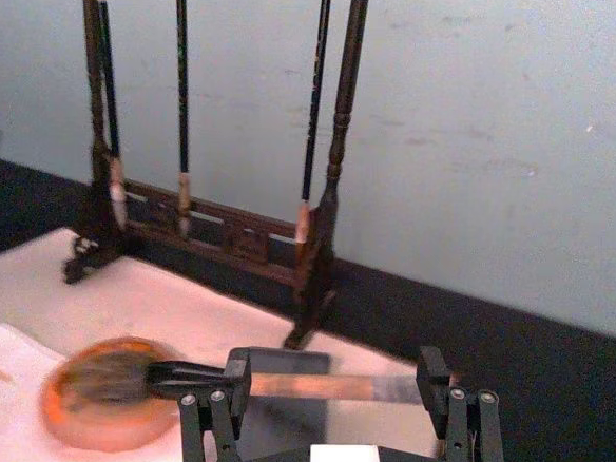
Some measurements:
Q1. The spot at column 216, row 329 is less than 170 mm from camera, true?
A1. no

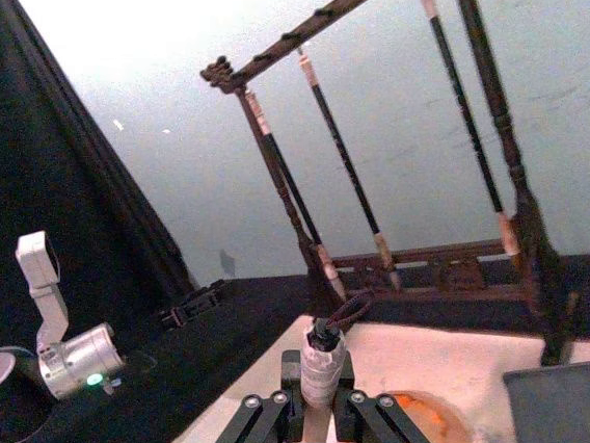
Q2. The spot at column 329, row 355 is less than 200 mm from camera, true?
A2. yes

